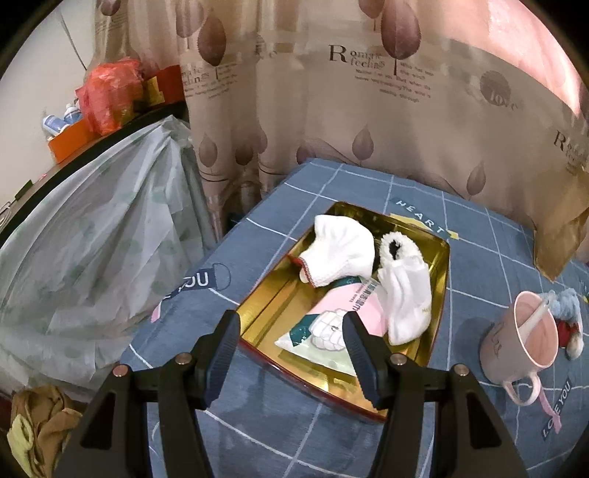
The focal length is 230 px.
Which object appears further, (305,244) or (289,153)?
(289,153)

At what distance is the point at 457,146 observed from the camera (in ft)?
1.122

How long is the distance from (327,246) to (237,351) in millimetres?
152

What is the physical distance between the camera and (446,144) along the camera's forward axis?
0.352 metres

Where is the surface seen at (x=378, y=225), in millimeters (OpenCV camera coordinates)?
(125, -40, 302)

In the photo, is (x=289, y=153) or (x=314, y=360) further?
(x=289, y=153)

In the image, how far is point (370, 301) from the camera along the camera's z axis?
0.704 feet

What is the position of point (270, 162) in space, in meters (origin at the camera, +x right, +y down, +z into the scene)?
(-0.051, -0.231, 0.543)

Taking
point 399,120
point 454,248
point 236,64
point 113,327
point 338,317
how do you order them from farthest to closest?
point 113,327 → point 236,64 → point 399,120 → point 454,248 → point 338,317

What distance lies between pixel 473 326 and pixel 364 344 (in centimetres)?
24.5

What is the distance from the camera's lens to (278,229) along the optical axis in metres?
0.340

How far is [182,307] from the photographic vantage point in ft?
0.811

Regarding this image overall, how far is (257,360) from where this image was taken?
20.7 cm

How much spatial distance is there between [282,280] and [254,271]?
0.170 ft

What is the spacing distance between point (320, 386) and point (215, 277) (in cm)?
18.3

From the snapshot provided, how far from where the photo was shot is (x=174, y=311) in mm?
243

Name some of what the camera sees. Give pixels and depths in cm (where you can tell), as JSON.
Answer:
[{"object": "curtain", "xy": [368, 110], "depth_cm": 38.6}, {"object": "white sock", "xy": [342, 253], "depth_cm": 23.7}, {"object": "gold-lined tin box", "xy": [257, 309], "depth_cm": 23.0}, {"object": "pink tissue pack", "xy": [331, 312], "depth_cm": 21.0}, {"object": "pink mug", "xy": [522, 338]}, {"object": "small blue plush", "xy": [567, 312]}]

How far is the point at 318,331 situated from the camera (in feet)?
0.644
